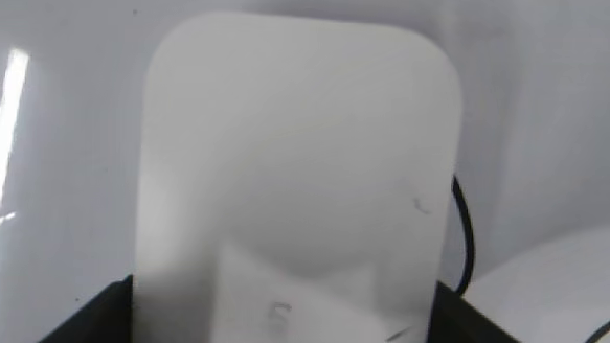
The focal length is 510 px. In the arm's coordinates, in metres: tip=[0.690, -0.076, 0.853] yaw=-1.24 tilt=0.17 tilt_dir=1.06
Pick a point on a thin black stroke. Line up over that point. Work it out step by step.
Thin black stroke: at (469, 241)
Spot straight below the gripper: (272, 314)
Error right in the picture: about 0.047 m
Error up in the picture: about 0.014 m
Picture right, in the arm's axes = (cos(yaw), sin(yaw)) = (cos(-1.24), sin(-1.24)) = (0.325, -0.946)
Picture up, in the arm's axes = (-sin(yaw), cos(yaw)) = (0.946, 0.325)
Move = error right * picture right + error up * picture up = 0.047 * (0.325, -0.946) + 0.014 * (0.946, 0.325) = (0.029, -0.040) m
Target = tip + move = (0.690, -0.076) + (0.029, -0.040) = (0.719, -0.116) m
Distance to move = sqrt(0.029^2 + (-0.040)^2) = 0.049 m
Already lined up (within 0.02 m)? 0.049 >= 0.02, so no
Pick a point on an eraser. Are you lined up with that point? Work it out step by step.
Eraser: at (292, 236)
Spot straight below the gripper: (272, 314)
Error right in the picture: about 0.005 m
Error up in the picture: about 0.025 m
Picture right, in the arm's axes = (cos(yaw), sin(yaw)) = (cos(-1.24), sin(-1.24)) = (0.325, -0.946)
Picture up, in the arm's axes = (-sin(yaw), cos(yaw)) = (0.946, 0.325)
Move = error right * picture right + error up * picture up = 0.005 * (0.325, -0.946) + 0.025 * (0.946, 0.325) = (0.025, 0.003) m
Target = tip + move = (0.690, -0.076) + (0.025, 0.003) = (0.715, -0.073) m
Distance to move = sqrt(0.025^2 + 0.003^2) = 0.025 m
Lined up (within 0.02 m)? 0.025 >= 0.02, so no
